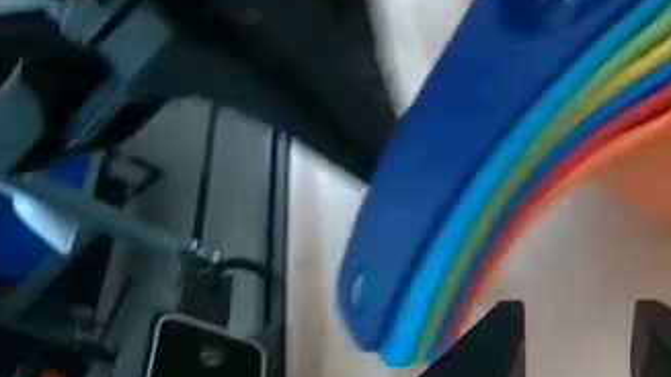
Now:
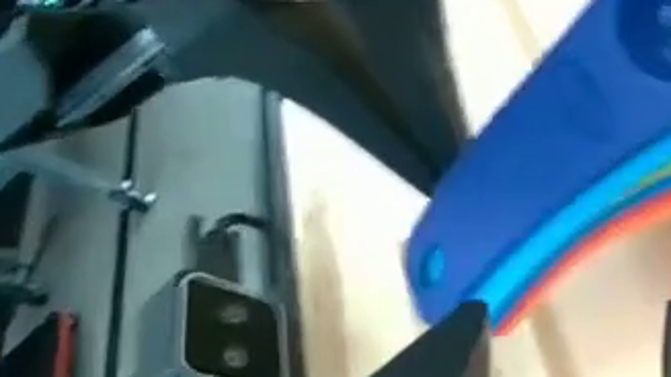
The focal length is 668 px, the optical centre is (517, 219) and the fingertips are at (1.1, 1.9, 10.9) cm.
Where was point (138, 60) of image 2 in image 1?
[116, 91]
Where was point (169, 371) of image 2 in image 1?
out of view
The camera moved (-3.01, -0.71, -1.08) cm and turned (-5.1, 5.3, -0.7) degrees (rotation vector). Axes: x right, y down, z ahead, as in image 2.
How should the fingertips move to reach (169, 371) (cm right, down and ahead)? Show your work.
In image 1: out of view, so can't triangulate
Depth by eye ≈ 21.4 cm
Right of the camera ≈ -11.3 cm
Down from the camera ≈ 4.9 cm
Offset = (right, down, depth) - fingertips = (-11.3, 4.9, 21.4) - (1.1, 1.9, 10.9) = (-12.4, 3.0, 10.5) cm
Between the fingers? no
